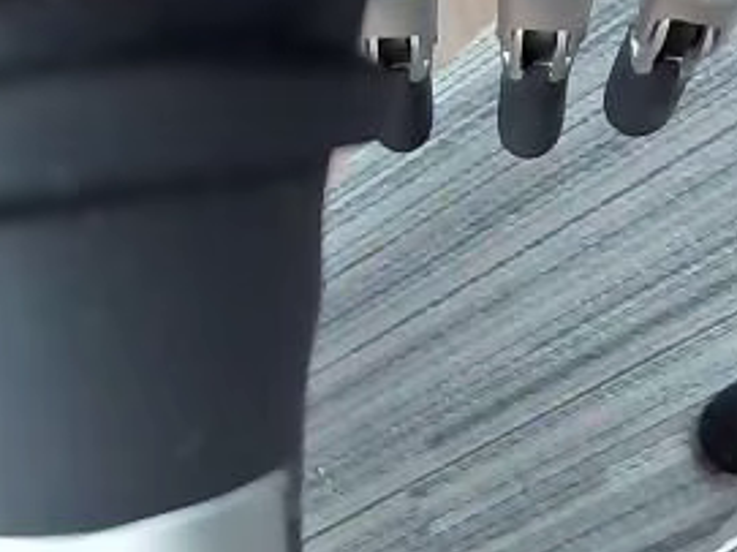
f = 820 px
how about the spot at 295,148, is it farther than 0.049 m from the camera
Yes.
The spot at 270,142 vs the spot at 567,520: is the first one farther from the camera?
No.
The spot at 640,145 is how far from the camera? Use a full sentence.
From the viewpoint of this photo, the spot at 640,145 is 0.575 m away.
